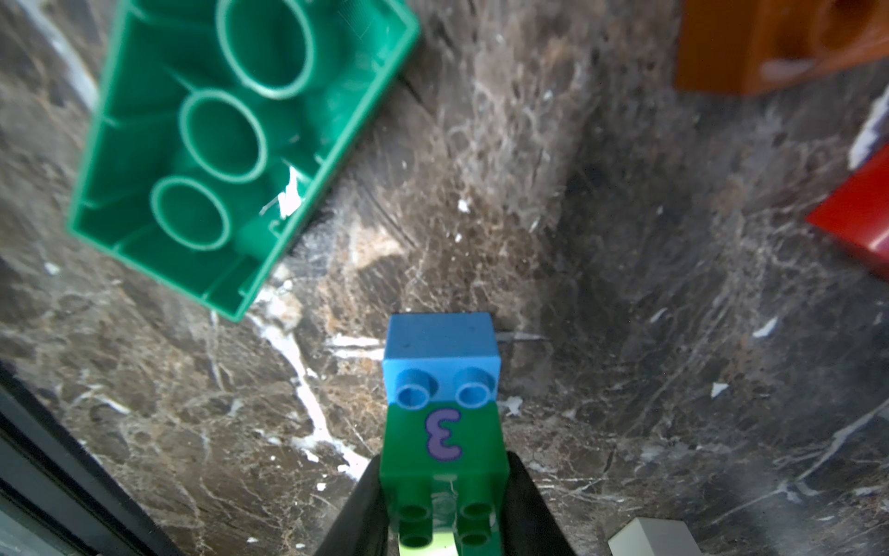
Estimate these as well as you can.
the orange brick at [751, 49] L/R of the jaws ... right
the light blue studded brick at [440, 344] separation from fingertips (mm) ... 37
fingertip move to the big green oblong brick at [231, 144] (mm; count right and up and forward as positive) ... [-37, 84, -4]
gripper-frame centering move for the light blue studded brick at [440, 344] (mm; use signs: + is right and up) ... [-1, 36]
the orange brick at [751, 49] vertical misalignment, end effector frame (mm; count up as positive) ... 97
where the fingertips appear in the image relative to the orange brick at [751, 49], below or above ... below
